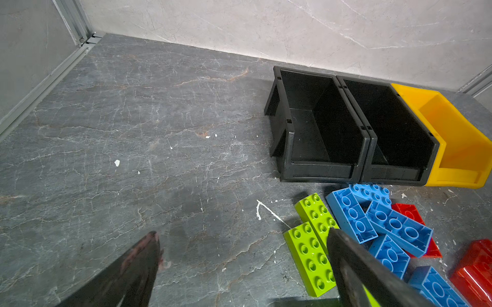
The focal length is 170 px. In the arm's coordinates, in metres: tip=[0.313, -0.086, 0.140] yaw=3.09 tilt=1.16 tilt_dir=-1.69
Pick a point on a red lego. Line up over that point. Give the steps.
Red lego: at (409, 210)
Where the gripper would land: (226, 273)
Error right in the image ≈ 0.274 m
Error up in the image ≈ 0.073 m
Image right, in the arm's axes = (cos(yaw), sin(yaw)) = (cos(3.09), sin(3.09)) = (-0.999, 0.052)
Image up, in the arm's axes = (-sin(yaw), cos(yaw)) = (-0.052, -0.999)
Move = error right × image right + error up × image up = 0.274 × (-0.999, 0.052) + 0.073 × (-0.052, -0.999) = (-0.278, -0.059) m
New position = tip + move = (0.313, -0.086) + (-0.278, -0.059) = (0.035, -0.145) m
Length of the move = √((-0.278)² + (-0.059)²) = 0.284 m
Lined up before moving (within 0.02 m)? 0.284 ≥ 0.02, so no
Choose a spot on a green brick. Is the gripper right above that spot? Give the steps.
Green brick: at (303, 243)
Where the gripper would land: (226, 273)
Error right in the image ≈ 0.089 m
Error up in the image ≈ 0.026 m
Image right, in the arm's axes = (cos(yaw), sin(yaw)) = (cos(3.09), sin(3.09)) = (-0.999, 0.052)
Image up, in the arm's axes = (-sin(yaw), cos(yaw)) = (-0.052, -0.999)
Move = error right × image right + error up × image up = 0.089 × (-0.999, 0.052) + 0.026 × (-0.052, -0.999) = (-0.090, -0.021) m
New position = tip + move = (0.313, -0.086) + (-0.090, -0.021) = (0.223, -0.107) m
Length of the move = √((-0.090)² + (-0.021)²) = 0.092 m
Lined up (within 0.02 m)? 0.092 ≥ 0.02, so no
